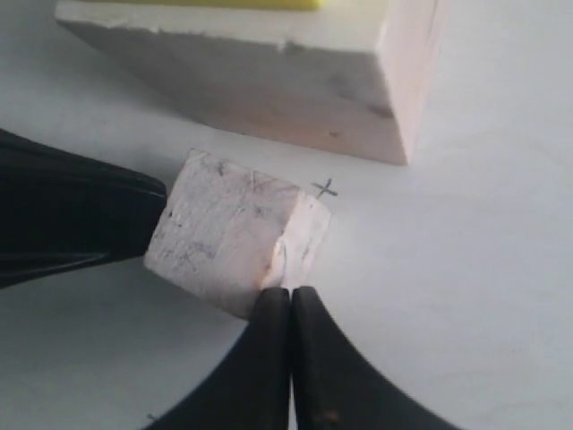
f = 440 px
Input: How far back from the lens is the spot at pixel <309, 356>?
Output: 83 mm
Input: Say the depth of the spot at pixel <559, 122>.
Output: 137 mm
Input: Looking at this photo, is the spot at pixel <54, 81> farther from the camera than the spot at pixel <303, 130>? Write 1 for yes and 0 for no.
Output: 1
